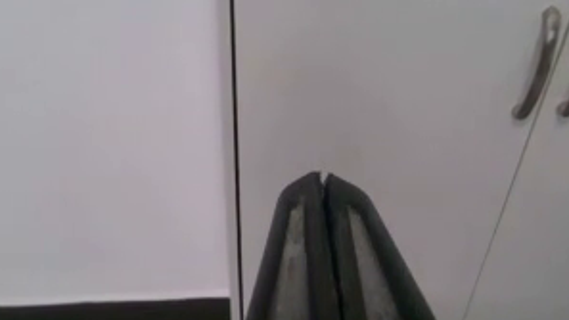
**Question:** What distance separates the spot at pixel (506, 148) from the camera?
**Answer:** It's 52.4 centimeters away.

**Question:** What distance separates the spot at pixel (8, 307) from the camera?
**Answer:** It's 98.3 centimeters away.

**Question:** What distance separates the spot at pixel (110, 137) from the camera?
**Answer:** It's 80.4 centimeters away.

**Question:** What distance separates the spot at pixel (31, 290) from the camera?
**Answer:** It's 97.2 centimeters away.

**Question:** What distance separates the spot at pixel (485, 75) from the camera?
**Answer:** It's 47.4 centimeters away.

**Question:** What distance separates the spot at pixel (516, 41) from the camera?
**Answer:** It's 45.8 centimeters away.

